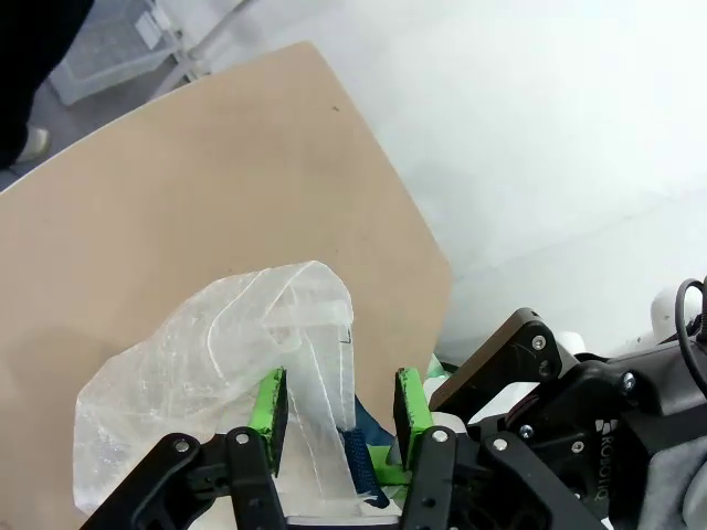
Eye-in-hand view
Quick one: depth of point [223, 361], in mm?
150 millimetres
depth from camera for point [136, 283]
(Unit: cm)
30.9 centimetres
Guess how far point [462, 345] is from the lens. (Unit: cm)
161.1 centimetres
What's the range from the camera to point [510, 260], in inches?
51.5 inches
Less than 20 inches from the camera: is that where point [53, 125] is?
No
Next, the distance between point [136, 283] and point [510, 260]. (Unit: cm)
125.2 centimetres
